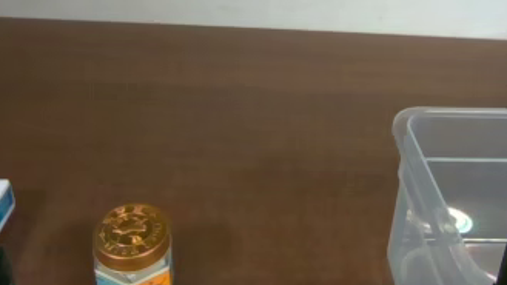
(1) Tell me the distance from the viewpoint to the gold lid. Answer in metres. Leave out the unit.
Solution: 0.262
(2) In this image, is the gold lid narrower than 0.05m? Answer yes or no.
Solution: Yes
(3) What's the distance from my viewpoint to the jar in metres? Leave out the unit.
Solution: 0.251
